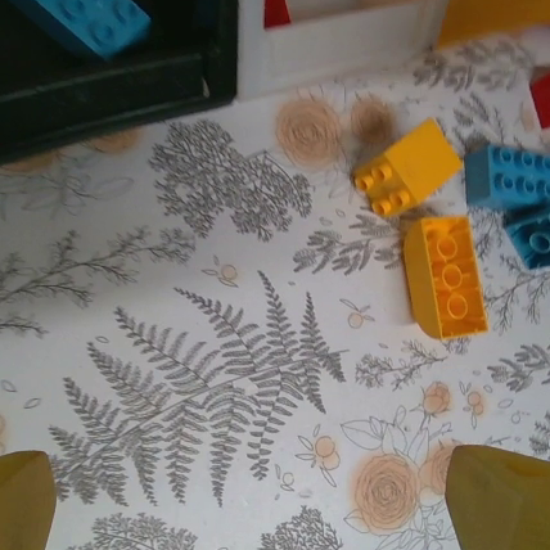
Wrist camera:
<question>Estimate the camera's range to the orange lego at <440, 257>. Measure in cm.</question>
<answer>~26.6 centimeters</answer>
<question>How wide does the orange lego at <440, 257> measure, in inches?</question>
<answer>~1.4 inches</answer>
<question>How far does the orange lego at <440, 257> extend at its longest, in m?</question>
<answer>~0.064 meters</answer>
